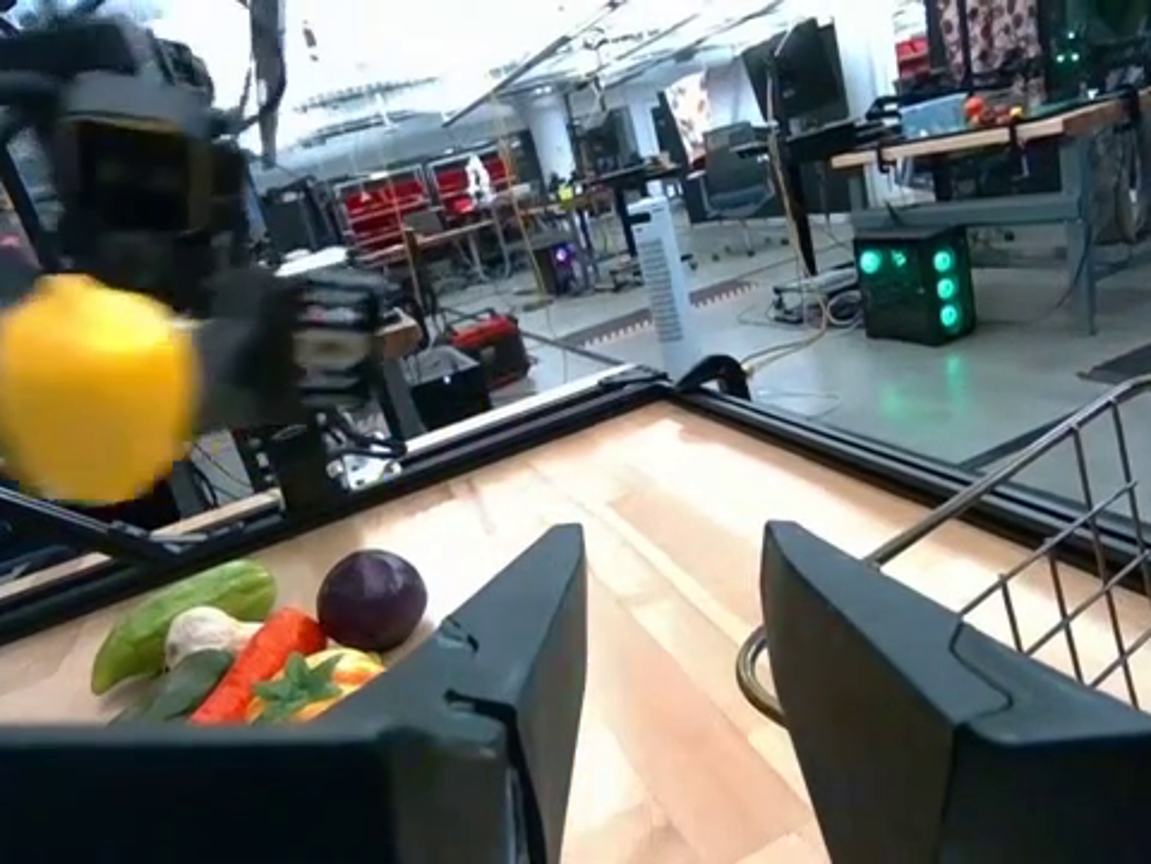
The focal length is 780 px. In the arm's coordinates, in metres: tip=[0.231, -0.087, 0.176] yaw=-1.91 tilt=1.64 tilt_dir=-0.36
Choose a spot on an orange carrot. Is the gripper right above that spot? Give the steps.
Orange carrot: pixel (298, 632)
Spot straight below the gripper: below the picture
Gap right in the picture ≈ -0.233 m
Gap up in the picture ≈ 0.329 m
Picture right, in the arm's axes = (cos(yaw), sin(yaw)) = (cos(-1.91), sin(-1.91)) = (-0.333, -0.943)
Picture up, in the arm's axes = (-sin(yaw), cos(yaw)) = (0.943, -0.333)
Move = gap right × picture right + gap up × picture up = -0.233 × (-0.333, -0.943) + 0.329 × (0.943, -0.333) = (0.388, 0.110) m
Goal = tip + move = (0.231, -0.087) + (0.388, 0.110) = (0.619, 0.023) m
Length of the move = √(0.388² + 0.110²) = 0.403 m
Lined up (within 0.02 m)? 0.403 ≥ 0.02, so no
